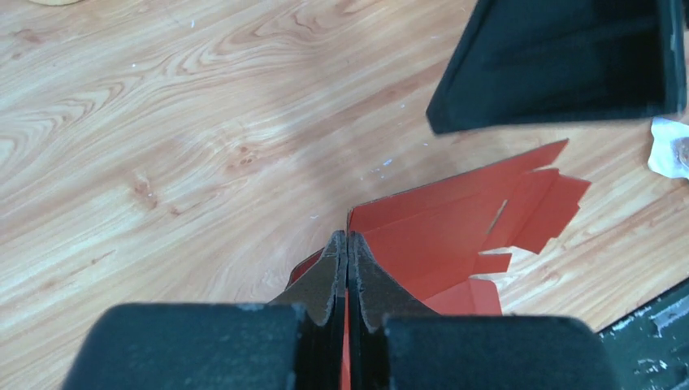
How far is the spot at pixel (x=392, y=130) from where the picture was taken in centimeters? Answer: 31.3 centimetres or so.
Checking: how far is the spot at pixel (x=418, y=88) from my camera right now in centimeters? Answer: I'd say 31.9 centimetres.
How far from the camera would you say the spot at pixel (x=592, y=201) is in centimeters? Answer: Roughly 31.0 centimetres.
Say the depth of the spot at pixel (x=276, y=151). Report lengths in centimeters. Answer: That's 30.6 centimetres.
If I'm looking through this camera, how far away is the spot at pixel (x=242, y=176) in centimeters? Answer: Estimated at 30.2 centimetres.
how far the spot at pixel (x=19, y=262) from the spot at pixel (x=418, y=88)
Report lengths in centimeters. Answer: 36.8 centimetres or so.
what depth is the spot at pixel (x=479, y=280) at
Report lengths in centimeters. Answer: The depth is 29.2 centimetres.
